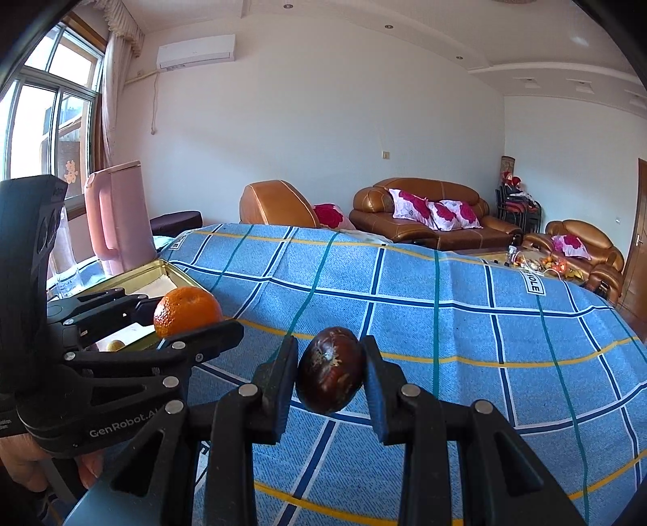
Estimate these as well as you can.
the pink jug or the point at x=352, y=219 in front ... the pink jug
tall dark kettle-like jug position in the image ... not found
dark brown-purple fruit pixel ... x=330, y=374
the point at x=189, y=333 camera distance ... 115 mm
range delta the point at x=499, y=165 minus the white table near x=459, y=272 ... white table not visible
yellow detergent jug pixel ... no yellow detergent jug visible
